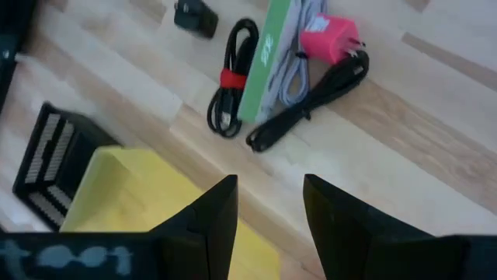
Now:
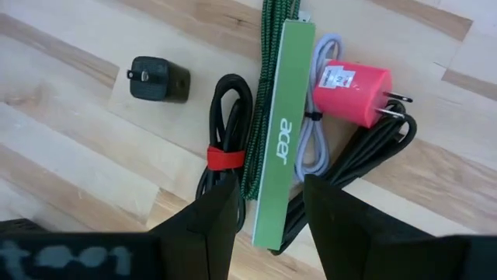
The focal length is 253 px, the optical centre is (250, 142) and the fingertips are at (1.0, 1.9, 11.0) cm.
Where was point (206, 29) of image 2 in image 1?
out of view
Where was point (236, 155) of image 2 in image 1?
[240, 77]
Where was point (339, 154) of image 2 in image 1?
[314, 85]
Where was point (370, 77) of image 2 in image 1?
[338, 25]
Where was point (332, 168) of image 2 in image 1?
[307, 96]
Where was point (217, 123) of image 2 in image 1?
[231, 51]
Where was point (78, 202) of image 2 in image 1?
[122, 107]
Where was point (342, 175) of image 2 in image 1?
[312, 100]
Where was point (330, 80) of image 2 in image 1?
[313, 27]
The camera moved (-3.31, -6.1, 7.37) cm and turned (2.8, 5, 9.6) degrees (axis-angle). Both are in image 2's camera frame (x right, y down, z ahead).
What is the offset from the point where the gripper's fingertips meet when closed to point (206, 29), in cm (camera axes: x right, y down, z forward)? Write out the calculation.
In image 1: out of view, so can't triangulate
Depth by eye ≈ 21.4 cm
Right of the camera ≈ -3.8 cm
Down from the camera ≈ -9.7 cm
From the fingertips = (right, down, depth) - fingertips = (-3.8, -9.7, 21.4) - (1.0, 1.9, 11.0) = (-4.8, -11.6, 10.4) cm
Between the fingers? no
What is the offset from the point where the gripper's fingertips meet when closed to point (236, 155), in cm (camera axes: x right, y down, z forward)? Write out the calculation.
In image 1: (240, 77)
Lens distortion: small
Corrected for the turn = (240, 77) rotated by (-2.8, -5, -9.6) degrees = (208, 94)
Parallax in y = 94 - 155 = -61 px
Pixels from centre = 94 - 142 = -48 px
Depth = (focal length * move down - pixels from centre * move ahead) / parallax = (253 * (-6.1) - (-48) * 7.37) / (-61) = (-1543.3 - (-353.76)) / (-61) = -1189.54 / (-61) = 19.5 cm
Right of the camera = (x - centre x) * depth / focal length = (236 - 250) * 19.5 / 253 = -1.1 cm
Down from the camera = (y - centre y) * depth / focal length = (155 - 142) * 19.5 / 253 = 1.0 cm
From the fingertips = (right, down, depth) - fingertips = (-1.1, 1.0, 19.5) - (1.0, 1.9, 11.0) = (-2.1, -0.9, 8.5) cm
Between the fingers? no
